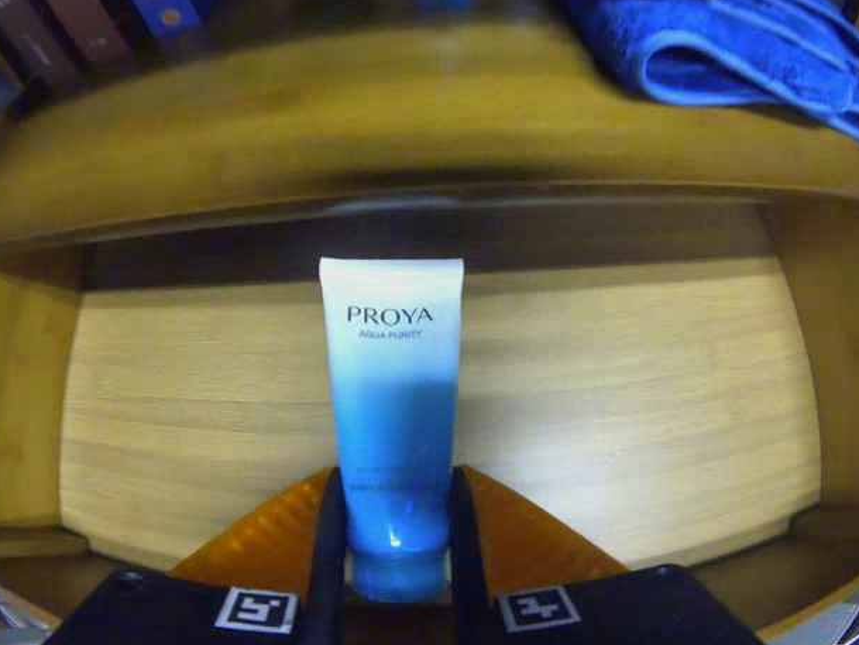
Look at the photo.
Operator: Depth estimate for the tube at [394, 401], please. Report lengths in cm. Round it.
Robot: The camera is 11 cm from the tube at [394, 401].
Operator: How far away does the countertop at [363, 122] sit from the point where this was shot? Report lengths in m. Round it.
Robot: Close to 0.15 m.
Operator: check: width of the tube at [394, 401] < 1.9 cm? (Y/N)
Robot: N
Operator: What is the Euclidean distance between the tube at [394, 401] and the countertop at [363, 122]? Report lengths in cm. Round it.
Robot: It's about 11 cm.
